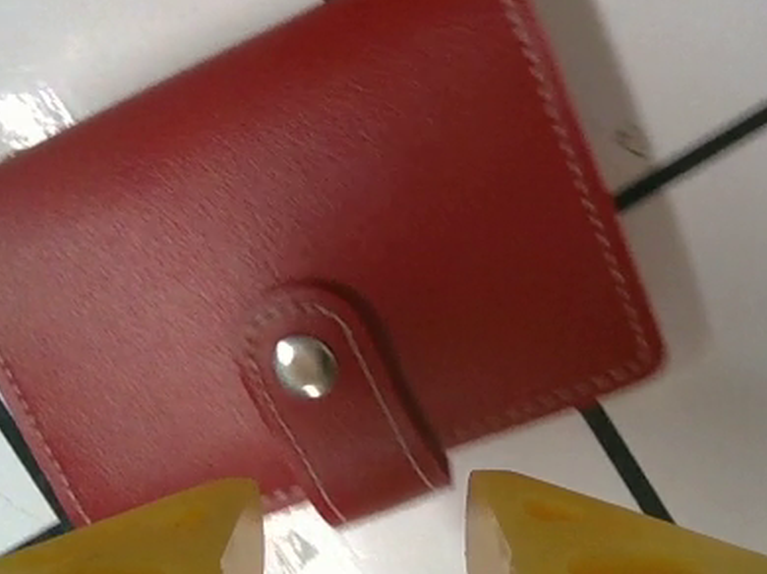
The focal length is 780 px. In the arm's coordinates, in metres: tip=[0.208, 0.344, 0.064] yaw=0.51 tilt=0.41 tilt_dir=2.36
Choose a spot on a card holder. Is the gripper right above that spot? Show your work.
Card holder: pixel (309, 282)
Spot straight below the gripper: (383, 435)
Error right in the image ≈ -0.011 m
Error up in the image ≈ 0.024 m
Image right, in the arm's axes = (cos(yaw), sin(yaw)) = (cos(0.51), sin(0.51)) = (0.873, 0.488)
Image up, in the arm's axes = (-sin(yaw), cos(yaw)) = (-0.488, 0.873)
Move = error right × image right + error up × image up = -0.011 × (0.873, 0.488) + 0.024 × (-0.488, 0.873) = (-0.021, 0.016) m
New position = tip + move = (0.208, 0.344) + (-0.021, 0.016) = (0.187, 0.360) m
Length of the move = √((-0.021)² + 0.016²) = 0.026 m
Lined up (within 0.02 m)? 0.026 ≥ 0.02, so no
